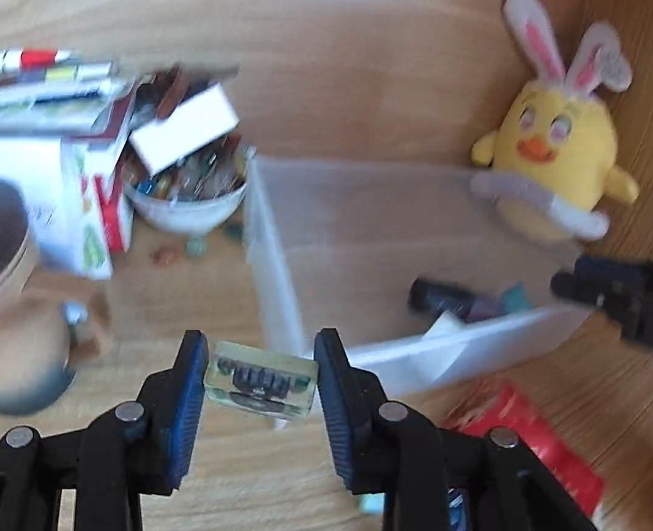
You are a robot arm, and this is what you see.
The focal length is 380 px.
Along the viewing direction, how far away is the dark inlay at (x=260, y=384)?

10.4 centimeters

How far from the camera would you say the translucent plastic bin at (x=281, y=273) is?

18.0 centimeters

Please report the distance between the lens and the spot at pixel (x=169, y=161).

24.5 centimeters

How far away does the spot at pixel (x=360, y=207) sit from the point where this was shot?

30.7 centimeters

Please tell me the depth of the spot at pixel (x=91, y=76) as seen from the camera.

19.3 centimeters

